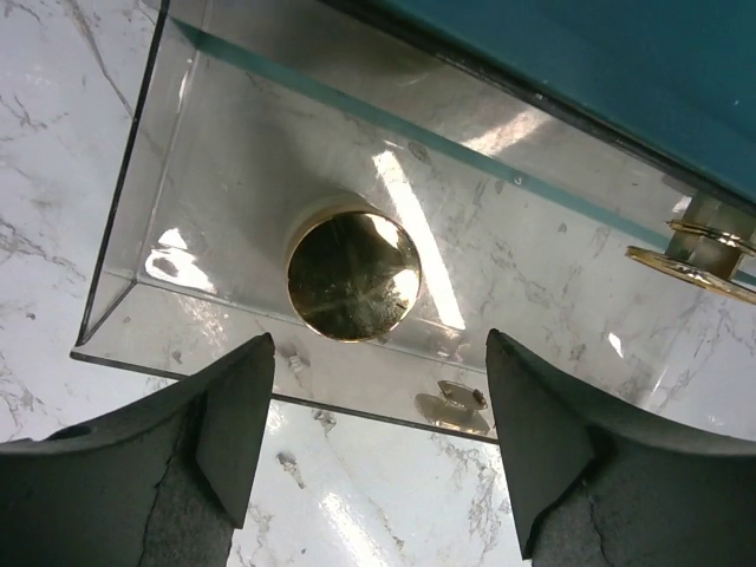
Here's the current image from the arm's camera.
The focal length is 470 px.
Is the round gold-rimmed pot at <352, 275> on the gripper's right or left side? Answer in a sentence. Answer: With respect to the fingers, the round gold-rimmed pot at <352, 275> is located on the left.
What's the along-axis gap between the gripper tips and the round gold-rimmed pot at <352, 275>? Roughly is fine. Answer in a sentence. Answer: Ignoring sideways offset, the round gold-rimmed pot at <352, 275> is ahead of the fingertips along the gripper's pointing direction by 0.04 m.
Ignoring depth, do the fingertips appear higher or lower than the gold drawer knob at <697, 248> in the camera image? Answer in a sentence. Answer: The fingertips are lower in the camera image.
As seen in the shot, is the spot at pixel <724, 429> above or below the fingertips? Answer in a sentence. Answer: In the shot, the spot at pixel <724, 429> is below the fingertips.
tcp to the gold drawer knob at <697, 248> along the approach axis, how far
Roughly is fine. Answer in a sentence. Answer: The remaining forward travel before the fingers are even with the gold drawer knob at <697, 248> is 0.01 m.
